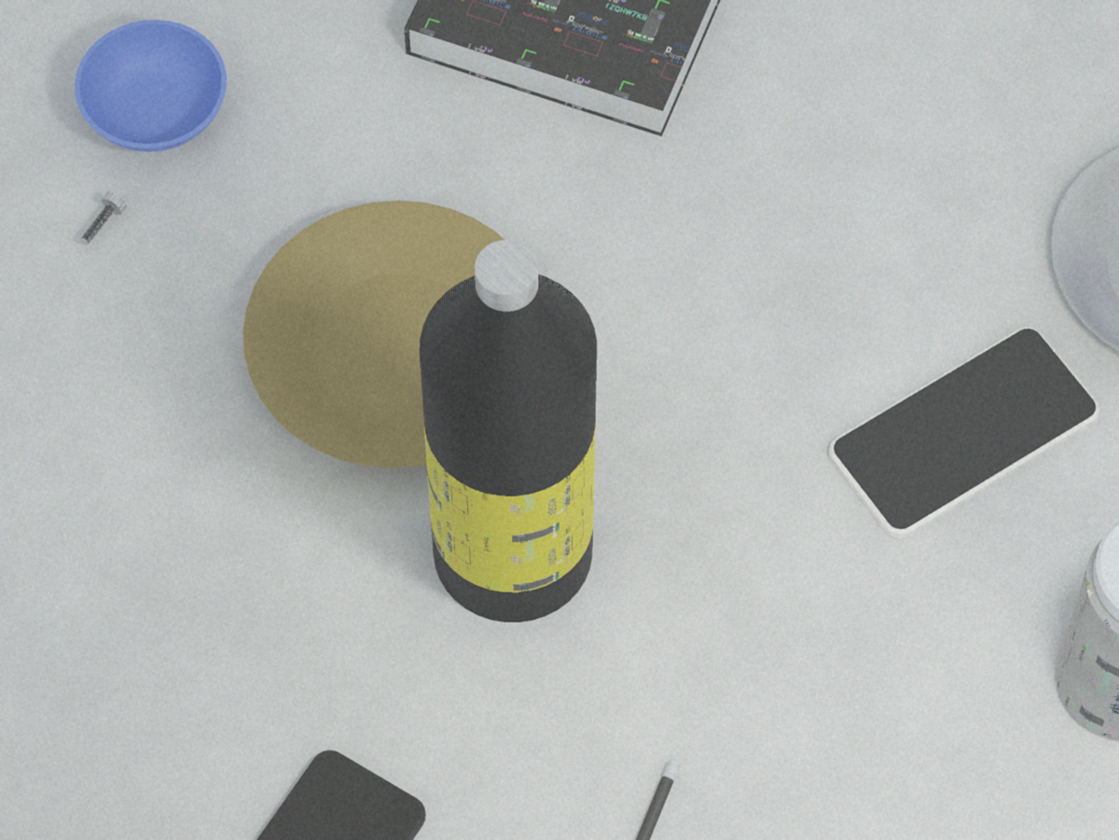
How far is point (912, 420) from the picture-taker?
2.021m

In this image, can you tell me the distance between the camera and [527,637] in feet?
6.458

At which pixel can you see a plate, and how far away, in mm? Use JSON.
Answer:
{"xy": [356, 326], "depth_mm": 2053}

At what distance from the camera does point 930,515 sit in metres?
1.994

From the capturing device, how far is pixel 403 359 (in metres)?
2.043

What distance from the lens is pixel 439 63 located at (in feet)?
7.015

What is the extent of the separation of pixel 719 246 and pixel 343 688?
0.345m

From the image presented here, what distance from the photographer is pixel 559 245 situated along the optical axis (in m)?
2.082

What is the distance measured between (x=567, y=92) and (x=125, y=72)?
0.260m

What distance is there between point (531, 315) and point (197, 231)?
1.332ft

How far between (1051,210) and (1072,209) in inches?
0.93

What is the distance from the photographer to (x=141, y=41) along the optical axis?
6.972 feet

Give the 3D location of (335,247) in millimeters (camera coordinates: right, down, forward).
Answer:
(-128, -98, 2064)

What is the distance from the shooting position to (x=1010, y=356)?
2.040m

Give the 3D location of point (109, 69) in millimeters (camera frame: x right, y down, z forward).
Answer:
(-264, -205, 2122)

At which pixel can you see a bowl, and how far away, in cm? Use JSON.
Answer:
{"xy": [150, 85], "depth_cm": 212.7}

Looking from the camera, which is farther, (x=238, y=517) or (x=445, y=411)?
(x=238, y=517)

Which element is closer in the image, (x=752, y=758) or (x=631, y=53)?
(x=752, y=758)
